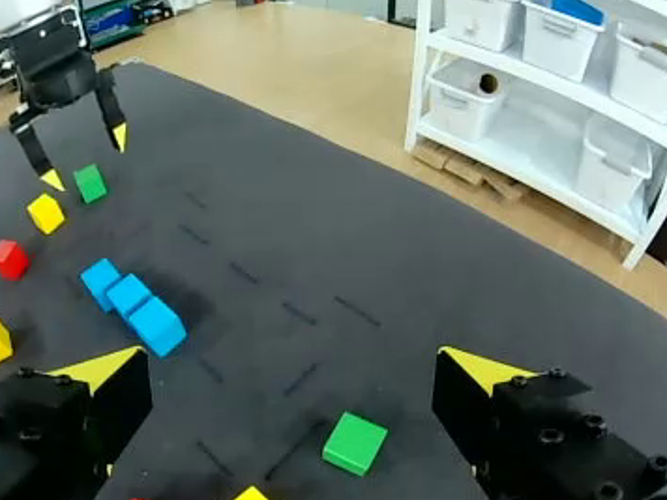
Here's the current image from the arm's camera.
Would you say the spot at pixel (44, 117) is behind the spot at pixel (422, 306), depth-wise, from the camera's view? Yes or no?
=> Yes.
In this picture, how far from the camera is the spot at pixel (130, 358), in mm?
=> It's about 93 mm away.
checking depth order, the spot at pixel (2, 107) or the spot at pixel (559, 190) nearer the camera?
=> The closer one is the spot at pixel (559, 190).
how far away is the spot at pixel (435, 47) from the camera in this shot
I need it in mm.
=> I'd say 1329 mm.
